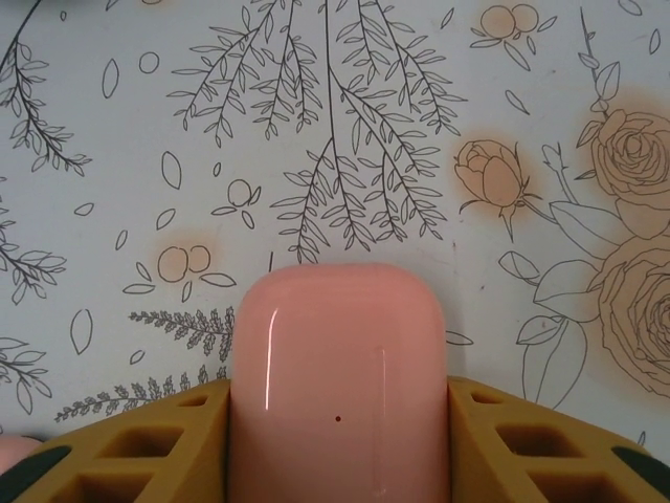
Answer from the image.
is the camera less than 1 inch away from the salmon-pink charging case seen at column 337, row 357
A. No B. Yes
A.
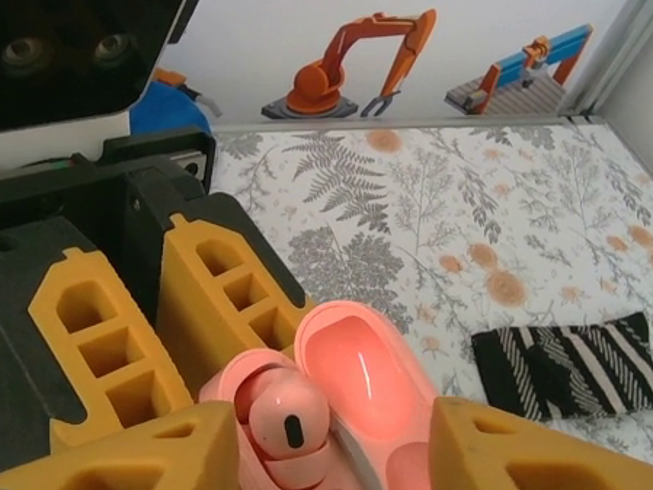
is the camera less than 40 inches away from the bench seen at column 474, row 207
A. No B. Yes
B.
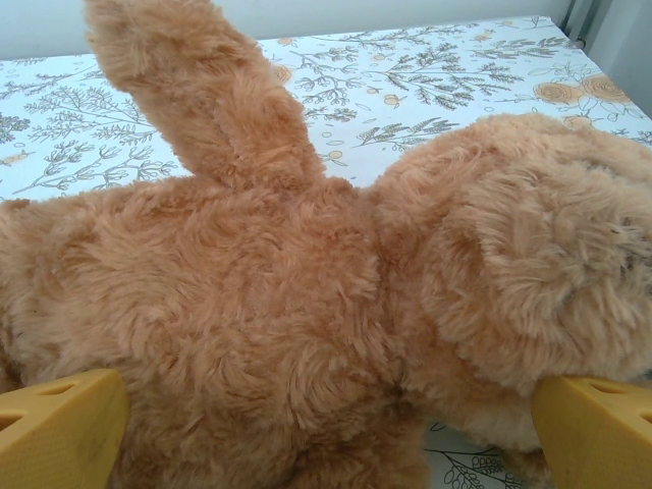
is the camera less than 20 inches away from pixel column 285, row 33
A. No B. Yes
B.
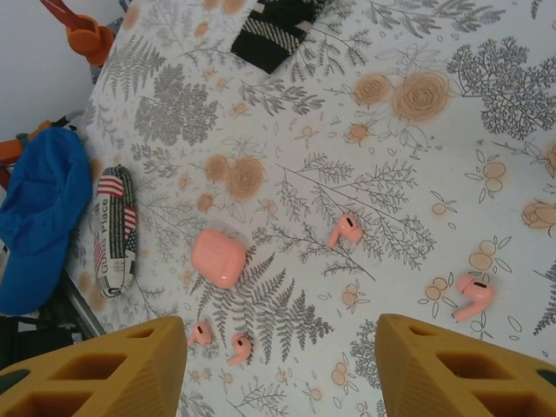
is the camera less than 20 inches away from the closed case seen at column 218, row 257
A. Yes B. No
A.
